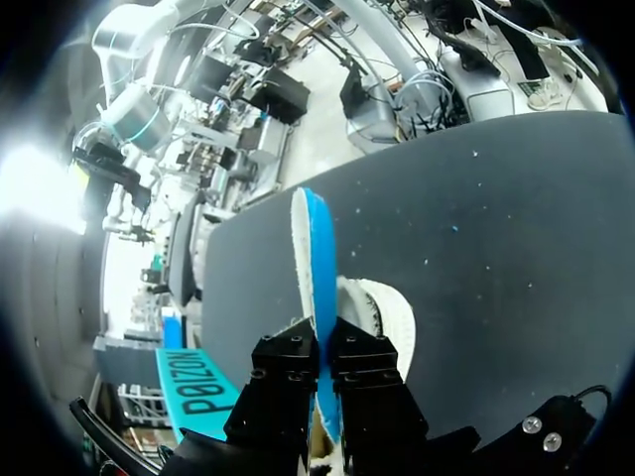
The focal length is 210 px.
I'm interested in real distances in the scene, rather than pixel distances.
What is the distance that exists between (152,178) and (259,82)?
4.629 ft

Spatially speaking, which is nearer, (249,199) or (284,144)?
(284,144)

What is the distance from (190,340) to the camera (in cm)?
102.4

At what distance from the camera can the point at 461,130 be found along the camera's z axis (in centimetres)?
13.7

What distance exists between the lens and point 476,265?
12.0 centimetres

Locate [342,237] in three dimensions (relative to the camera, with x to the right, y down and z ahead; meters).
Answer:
(0.020, -0.007, 0.214)

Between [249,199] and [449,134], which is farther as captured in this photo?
[249,199]

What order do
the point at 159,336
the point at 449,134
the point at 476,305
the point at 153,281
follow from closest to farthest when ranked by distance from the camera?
the point at 476,305, the point at 449,134, the point at 159,336, the point at 153,281

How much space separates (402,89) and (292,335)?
88.8 centimetres

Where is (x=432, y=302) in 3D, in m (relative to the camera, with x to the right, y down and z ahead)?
(0.082, 0.044, 0.138)

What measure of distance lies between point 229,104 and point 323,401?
2.371m

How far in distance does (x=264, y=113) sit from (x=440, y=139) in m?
2.198

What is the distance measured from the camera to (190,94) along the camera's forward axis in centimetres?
142.7

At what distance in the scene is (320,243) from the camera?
0.094m

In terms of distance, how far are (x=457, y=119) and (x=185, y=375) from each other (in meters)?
1.289

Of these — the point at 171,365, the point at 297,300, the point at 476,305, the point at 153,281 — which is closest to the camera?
the point at 476,305

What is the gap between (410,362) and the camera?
0.441 feet

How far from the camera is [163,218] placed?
3106mm

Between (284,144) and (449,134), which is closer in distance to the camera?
(449,134)

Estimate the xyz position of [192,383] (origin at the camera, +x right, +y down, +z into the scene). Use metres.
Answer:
(-0.264, 0.282, 0.293)

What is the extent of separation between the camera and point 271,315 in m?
0.276

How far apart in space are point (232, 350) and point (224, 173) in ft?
9.932

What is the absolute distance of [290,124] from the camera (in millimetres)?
1942
